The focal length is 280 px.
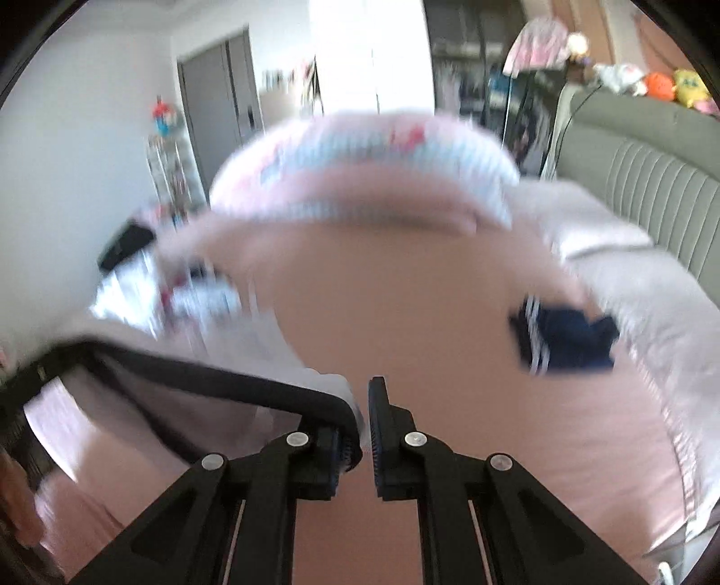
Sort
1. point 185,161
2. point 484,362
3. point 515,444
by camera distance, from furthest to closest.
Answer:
point 185,161 > point 484,362 > point 515,444

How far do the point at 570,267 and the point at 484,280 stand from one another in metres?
0.265

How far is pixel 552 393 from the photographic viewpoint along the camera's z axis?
0.309m

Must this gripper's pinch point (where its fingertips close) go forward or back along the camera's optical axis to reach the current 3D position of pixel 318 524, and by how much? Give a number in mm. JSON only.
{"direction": "forward", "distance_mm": 105}

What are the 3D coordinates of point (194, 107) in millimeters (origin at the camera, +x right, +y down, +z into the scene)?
(-1518, -1879, 1680)

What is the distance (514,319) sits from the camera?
0.432 metres

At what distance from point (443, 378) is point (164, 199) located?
255.9 centimetres

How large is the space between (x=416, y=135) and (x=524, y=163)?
1527 mm

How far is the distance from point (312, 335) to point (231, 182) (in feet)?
2.058

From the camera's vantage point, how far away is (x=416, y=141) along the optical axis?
61.7 cm

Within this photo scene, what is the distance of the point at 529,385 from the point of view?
329 mm

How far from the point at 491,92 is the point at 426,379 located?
2015 mm

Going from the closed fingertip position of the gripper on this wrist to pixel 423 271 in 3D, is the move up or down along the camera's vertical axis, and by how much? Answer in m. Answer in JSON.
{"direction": "up", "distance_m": 0.122}

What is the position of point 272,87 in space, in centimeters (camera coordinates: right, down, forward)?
(-64.1, -166.5, 147.1)

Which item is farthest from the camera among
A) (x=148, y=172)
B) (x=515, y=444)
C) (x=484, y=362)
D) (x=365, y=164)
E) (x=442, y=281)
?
(x=148, y=172)

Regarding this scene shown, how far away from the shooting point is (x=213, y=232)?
979 mm

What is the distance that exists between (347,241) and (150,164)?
2200 mm

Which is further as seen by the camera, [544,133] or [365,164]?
[544,133]

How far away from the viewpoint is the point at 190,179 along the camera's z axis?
6.642ft

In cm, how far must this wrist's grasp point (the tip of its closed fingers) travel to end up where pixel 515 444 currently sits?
26.8

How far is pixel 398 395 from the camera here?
0.356 meters

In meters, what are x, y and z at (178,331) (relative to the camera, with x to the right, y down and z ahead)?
(-0.348, 0.038, 0.451)

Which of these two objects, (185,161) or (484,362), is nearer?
(484,362)

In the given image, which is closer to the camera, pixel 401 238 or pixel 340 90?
pixel 401 238

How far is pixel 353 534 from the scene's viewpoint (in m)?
0.222

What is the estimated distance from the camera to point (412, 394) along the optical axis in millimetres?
355

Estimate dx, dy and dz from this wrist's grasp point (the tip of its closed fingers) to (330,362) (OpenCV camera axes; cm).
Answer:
(-4.5, 4.1, 28.5)
